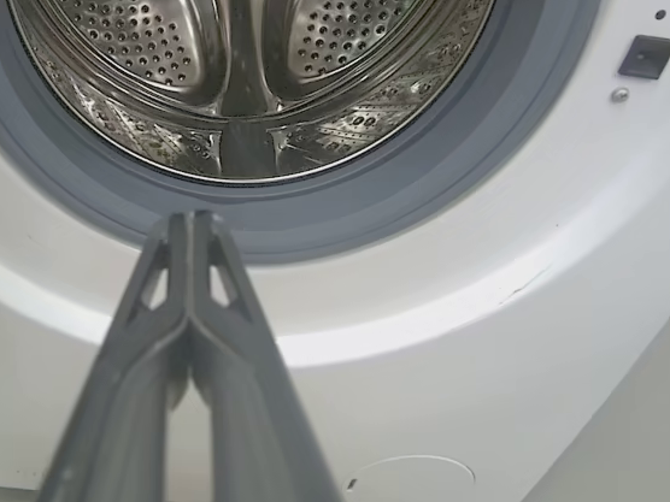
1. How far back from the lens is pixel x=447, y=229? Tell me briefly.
In camera coordinates, pixel x=447, y=229 has a depth of 40.8 cm.
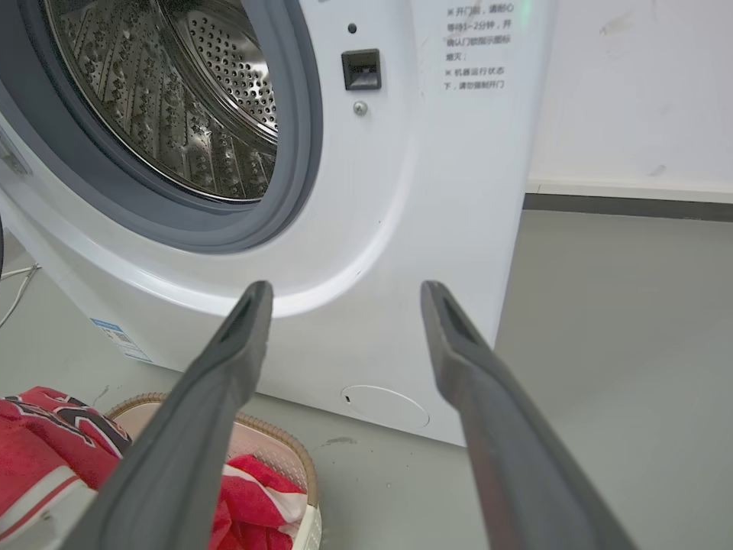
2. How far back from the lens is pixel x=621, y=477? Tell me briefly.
In camera coordinates, pixel x=621, y=477 has a depth of 47.7 cm.
